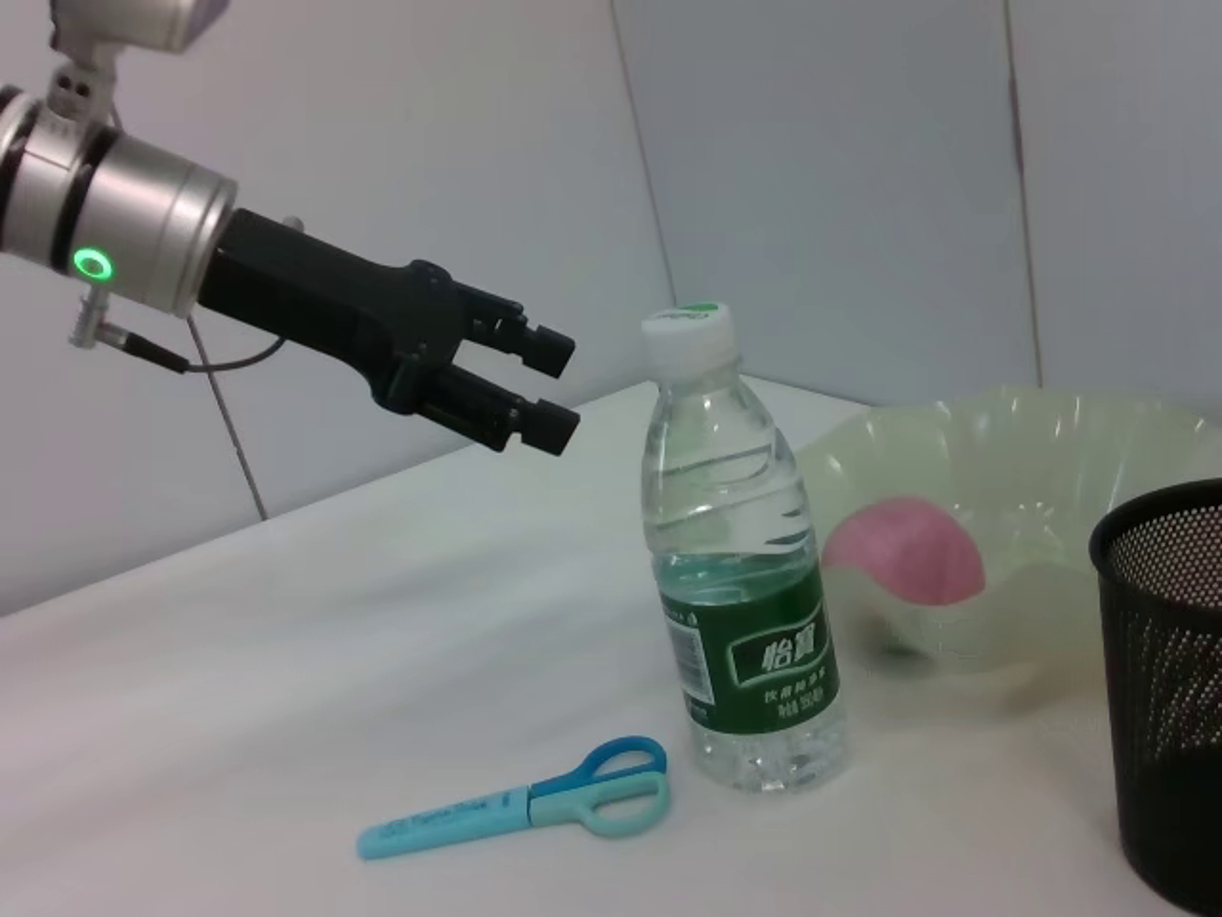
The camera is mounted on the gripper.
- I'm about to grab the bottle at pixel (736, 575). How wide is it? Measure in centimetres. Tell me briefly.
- The span of the bottle at pixel (736, 575) from edge to edge is 5.8 cm.
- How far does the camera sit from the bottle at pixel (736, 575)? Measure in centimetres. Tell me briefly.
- Seen from the camera, the bottle at pixel (736, 575) lies at a depth of 39.2 cm.
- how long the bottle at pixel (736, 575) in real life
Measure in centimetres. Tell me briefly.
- Lengthwise, the bottle at pixel (736, 575) comes in at around 17.7 cm.
